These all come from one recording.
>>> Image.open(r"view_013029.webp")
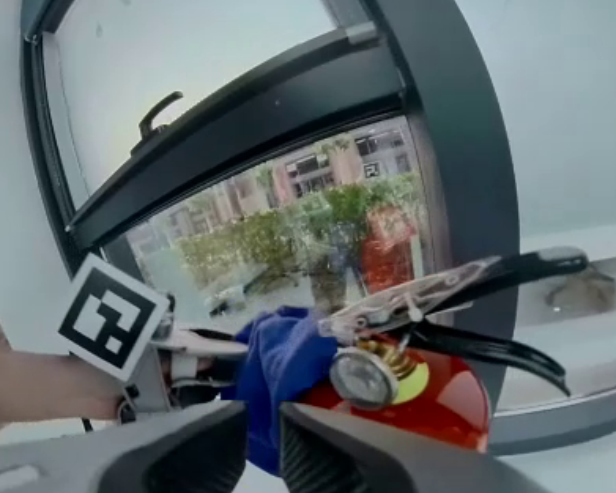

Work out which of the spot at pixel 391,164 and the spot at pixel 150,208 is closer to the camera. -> spot at pixel 391,164
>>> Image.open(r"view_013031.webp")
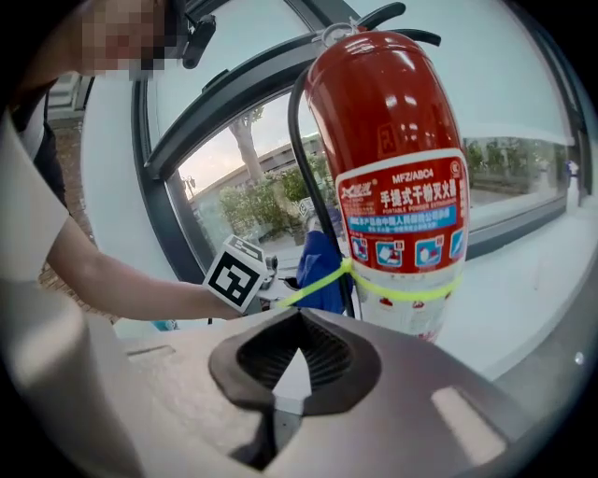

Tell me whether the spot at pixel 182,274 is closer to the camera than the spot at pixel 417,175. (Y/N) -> N
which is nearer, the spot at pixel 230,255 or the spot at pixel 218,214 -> spot at pixel 230,255
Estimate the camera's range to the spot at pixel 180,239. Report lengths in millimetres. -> 572
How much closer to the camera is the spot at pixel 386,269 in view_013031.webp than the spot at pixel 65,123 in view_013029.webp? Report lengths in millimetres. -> 379
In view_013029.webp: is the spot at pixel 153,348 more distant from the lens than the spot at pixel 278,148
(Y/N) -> N
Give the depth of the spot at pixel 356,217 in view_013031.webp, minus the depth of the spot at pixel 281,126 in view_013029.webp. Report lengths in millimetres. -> -191
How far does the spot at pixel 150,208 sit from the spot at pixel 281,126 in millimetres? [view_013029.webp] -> 333
